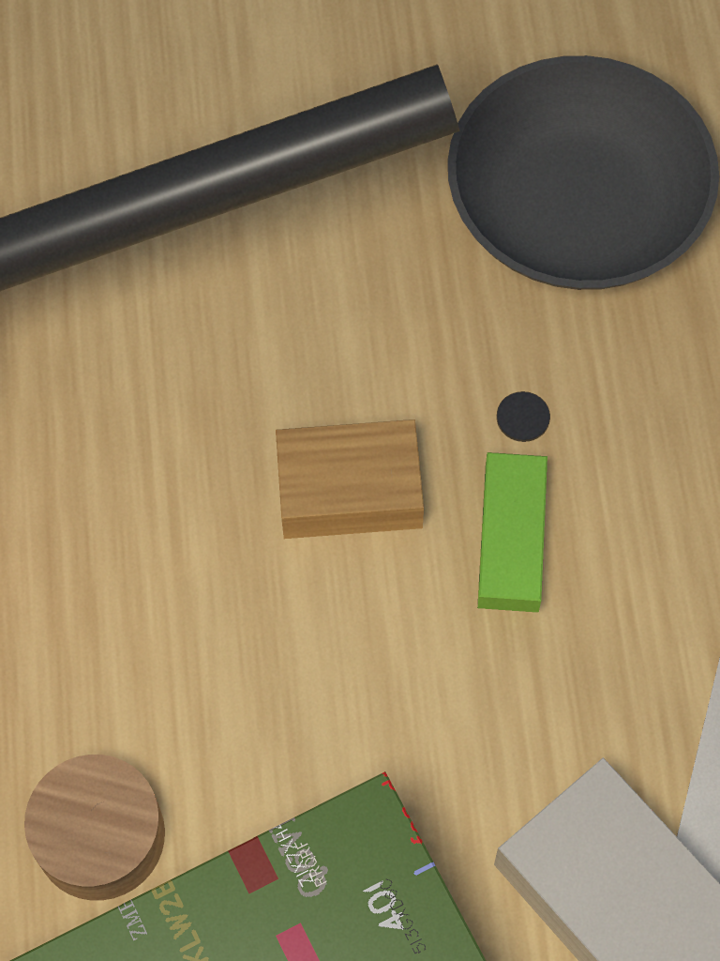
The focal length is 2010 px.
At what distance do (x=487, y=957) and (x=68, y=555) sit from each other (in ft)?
0.64

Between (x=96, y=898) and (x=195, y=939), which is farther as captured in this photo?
(x=96, y=898)

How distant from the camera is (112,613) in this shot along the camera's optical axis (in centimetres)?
68.3

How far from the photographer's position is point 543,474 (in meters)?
0.69

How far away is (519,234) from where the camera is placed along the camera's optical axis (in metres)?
0.74

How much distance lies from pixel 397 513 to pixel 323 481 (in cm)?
2.7

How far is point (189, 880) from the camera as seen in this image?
0.59 meters

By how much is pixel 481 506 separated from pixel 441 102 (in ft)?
0.49

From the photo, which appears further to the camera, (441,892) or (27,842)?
(27,842)

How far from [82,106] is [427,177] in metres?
0.14

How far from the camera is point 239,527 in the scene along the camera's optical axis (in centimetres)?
69.6

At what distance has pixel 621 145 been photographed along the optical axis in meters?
0.75

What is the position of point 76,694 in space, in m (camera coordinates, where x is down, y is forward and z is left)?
(0.071, 0.672, 0.095)

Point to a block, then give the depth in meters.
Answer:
(513, 532), 0.681 meters

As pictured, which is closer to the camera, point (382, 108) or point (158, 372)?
point (382, 108)

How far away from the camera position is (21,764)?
2.174ft

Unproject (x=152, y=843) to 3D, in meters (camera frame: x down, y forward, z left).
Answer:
(0.113, 0.630, 0.065)

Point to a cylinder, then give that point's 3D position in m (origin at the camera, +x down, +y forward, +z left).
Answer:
[95, 827], at (0.109, 0.632, 0.083)

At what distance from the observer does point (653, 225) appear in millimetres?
736
